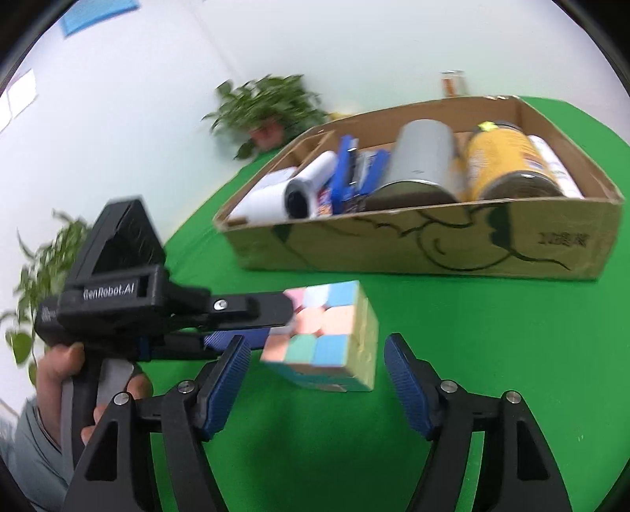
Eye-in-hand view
> What's the range from the camera to pixel 514,332?
about 112 millimeters
> Depth reading at pixel 259,320?
about 119 millimeters
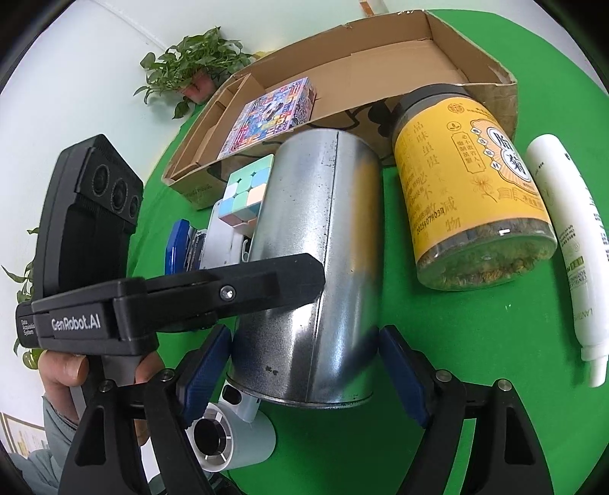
> What's the range from the camera to pixel 361,413?
about 140 millimeters
> Depth reading at pixel 309,192?
about 128 millimeters
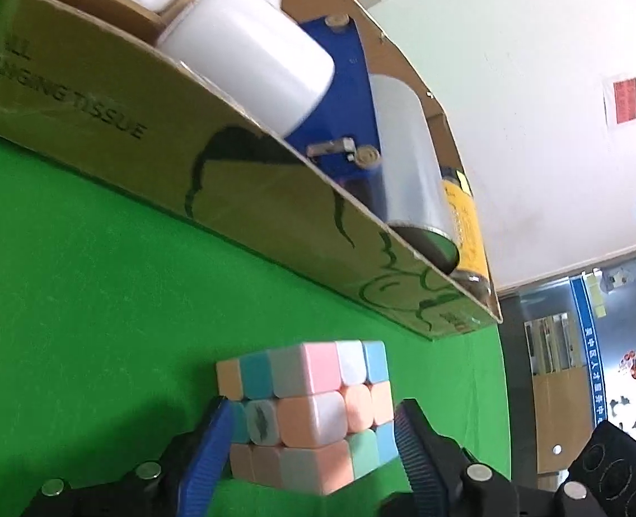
> What's the range from the camera to pixel 545,155?
about 1146 millimeters
> Depth reading at pixel 351,51?
about 173 millimeters
